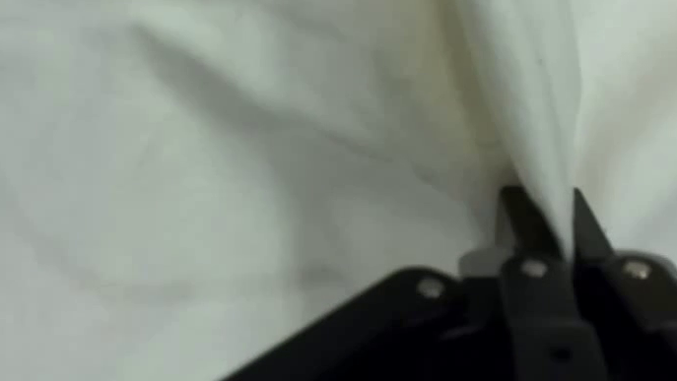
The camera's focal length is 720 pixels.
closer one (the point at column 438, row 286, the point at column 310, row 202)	The point at column 438, row 286
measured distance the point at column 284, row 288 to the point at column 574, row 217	5in
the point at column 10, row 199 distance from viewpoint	10in
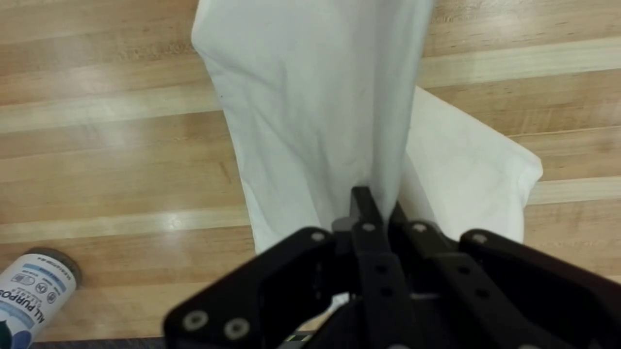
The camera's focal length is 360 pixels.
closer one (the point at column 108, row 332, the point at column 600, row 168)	The point at column 600, row 168
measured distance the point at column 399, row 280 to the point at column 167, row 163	13in
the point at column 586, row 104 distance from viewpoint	12in
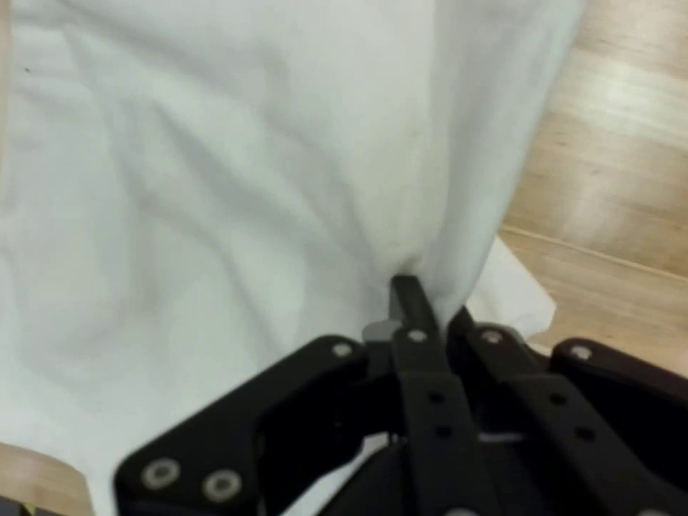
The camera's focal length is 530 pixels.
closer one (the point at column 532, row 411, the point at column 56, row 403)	The point at column 532, row 411
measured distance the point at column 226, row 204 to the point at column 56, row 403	5in
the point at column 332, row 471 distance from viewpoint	5in
